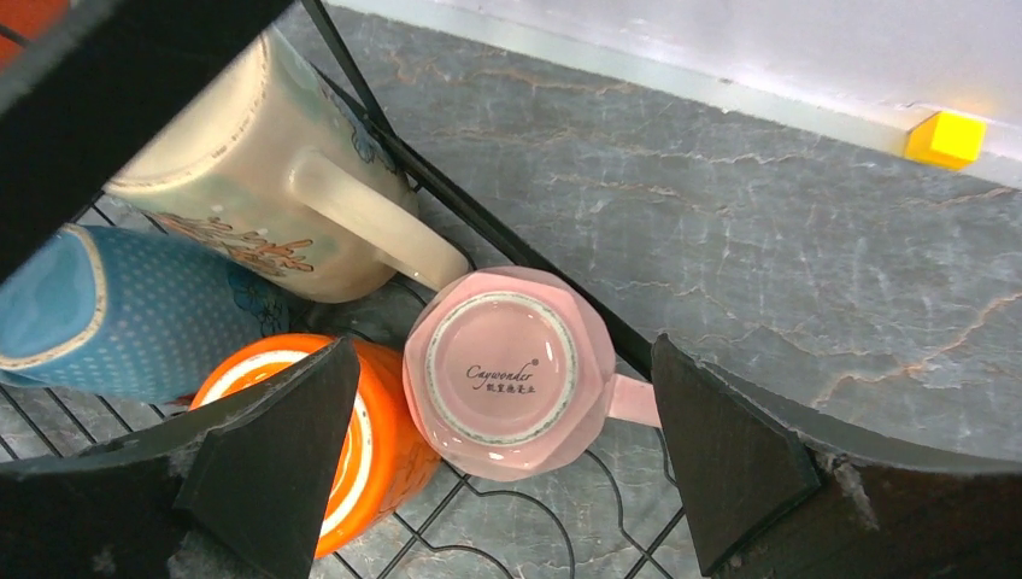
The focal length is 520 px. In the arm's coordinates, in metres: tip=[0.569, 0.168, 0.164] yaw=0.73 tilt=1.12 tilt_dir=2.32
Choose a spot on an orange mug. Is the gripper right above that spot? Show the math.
Orange mug: pixel (388, 463)
Going straight down, the gripper lands at: (506, 356)
Gap right in the picture ≈ -0.043 m
Gap up in the picture ≈ -0.035 m
Picture right, in the arm's axes = (cos(yaw), sin(yaw)) = (cos(0.73), sin(0.73)) = (0.745, 0.667)
Picture up, in the arm's axes = (-sin(yaw), cos(yaw)) = (-0.667, 0.745)
Move = gap right × picture right + gap up × picture up = -0.043 × (0.745, 0.667) + (-0.035) × (-0.667, 0.745) = (-0.009, -0.055) m
Goal = tip + move = (0.569, 0.168) + (-0.009, -0.055) = (0.560, 0.113) m
Length of the move = √((-0.009)² + (-0.055)²) = 0.056 m
Lined up (within 0.02 m)? 0.056 ≥ 0.02, so no
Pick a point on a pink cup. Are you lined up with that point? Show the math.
Pink cup: pixel (516, 391)
Going straight down, the gripper lands at: (506, 356)
Gap right in the picture ≈ 0.003 m
Gap up in the picture ≈ -0.011 m
Picture right, in the arm's axes = (cos(yaw), sin(yaw)) = (cos(0.73), sin(0.73)) = (0.745, 0.667)
Picture up, in the arm's axes = (-sin(yaw), cos(yaw)) = (-0.667, 0.745)
Move = gap right × picture right + gap up × picture up = 0.003 × (0.745, 0.667) + (-0.011) × (-0.667, 0.745) = (0.010, -0.006) m
Goal = tip + move = (0.569, 0.168) + (0.010, -0.006) = (0.579, 0.162) m
Length of the move = √(0.010² + (-0.006)²) = 0.012 m
Lined up (within 0.02 m)? 0.012 < 0.02, so yes
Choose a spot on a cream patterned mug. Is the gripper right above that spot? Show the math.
Cream patterned mug: pixel (264, 175)
Going straight down, the gripper lands at: (506, 356)
Gap right in the picture ≈ -0.077 m
Gap up in the picture ≈ 0.057 m
Picture right, in the arm's axes = (cos(yaw), sin(yaw)) = (cos(0.73), sin(0.73)) = (0.745, 0.667)
Picture up, in the arm's axes = (-sin(yaw), cos(yaw)) = (-0.667, 0.745)
Move = gap right × picture right + gap up × picture up = -0.077 × (0.745, 0.667) + 0.057 × (-0.667, 0.745) = (-0.095, -0.009) m
Goal = tip + move = (0.569, 0.168) + (-0.095, -0.009) = (0.474, 0.159) m
Length of the move = √((-0.095)² + (-0.009)²) = 0.095 m
Lined up (within 0.02 m)? 0.095 ≥ 0.02, so no
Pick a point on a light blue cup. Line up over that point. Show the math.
Light blue cup: pixel (129, 308)
Going straight down, the gripper lands at: (506, 356)
Gap right in the picture ≈ -0.141 m
Gap up in the picture ≈ 0.020 m
Picture right, in the arm's axes = (cos(yaw), sin(yaw)) = (cos(0.73), sin(0.73)) = (0.745, 0.667)
Picture up, in the arm's axes = (-sin(yaw), cos(yaw)) = (-0.667, 0.745)
Move = gap right × picture right + gap up × picture up = -0.141 × (0.745, 0.667) + 0.020 × (-0.667, 0.745) = (-0.118, -0.079) m
Goal = tip + move = (0.569, 0.168) + (-0.118, -0.079) = (0.451, 0.089) m
Length of the move = √((-0.118)² + (-0.079)²) = 0.142 m
Already lined up (within 0.02 m)? 0.142 ≥ 0.02, so no
